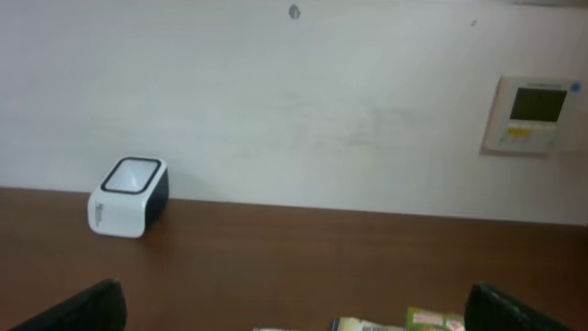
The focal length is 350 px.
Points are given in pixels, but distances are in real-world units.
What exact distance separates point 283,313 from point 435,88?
42.5cm

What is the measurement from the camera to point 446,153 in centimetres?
62.2

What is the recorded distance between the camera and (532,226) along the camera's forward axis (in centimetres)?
65.5

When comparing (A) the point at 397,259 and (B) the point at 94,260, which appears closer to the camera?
(B) the point at 94,260

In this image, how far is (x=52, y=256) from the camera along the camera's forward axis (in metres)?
0.481

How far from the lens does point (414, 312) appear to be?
32.0 cm

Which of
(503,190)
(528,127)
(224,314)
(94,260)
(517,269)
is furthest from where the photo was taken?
(503,190)

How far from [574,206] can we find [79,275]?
83.7cm

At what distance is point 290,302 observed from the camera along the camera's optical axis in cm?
43.1

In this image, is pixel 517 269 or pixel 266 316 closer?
pixel 266 316

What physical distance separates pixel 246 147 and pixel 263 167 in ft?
0.152

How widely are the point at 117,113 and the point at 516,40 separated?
0.670 m

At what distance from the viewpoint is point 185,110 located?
1.990ft

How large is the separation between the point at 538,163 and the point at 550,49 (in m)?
0.198

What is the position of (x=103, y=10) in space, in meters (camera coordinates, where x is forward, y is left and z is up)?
(0.550, 0.300, 0.244)

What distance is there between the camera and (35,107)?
0.611m

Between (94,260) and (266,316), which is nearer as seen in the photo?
(266,316)

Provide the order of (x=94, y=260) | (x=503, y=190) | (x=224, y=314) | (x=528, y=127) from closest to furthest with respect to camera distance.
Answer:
1. (x=224, y=314)
2. (x=94, y=260)
3. (x=528, y=127)
4. (x=503, y=190)

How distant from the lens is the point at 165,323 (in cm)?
38.7

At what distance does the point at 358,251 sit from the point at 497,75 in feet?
1.200

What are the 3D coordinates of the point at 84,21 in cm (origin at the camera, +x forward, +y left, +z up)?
(55.7, 33.3, 23.0)

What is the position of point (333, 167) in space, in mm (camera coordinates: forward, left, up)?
(638, -72, -3)

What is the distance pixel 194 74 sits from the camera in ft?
1.913
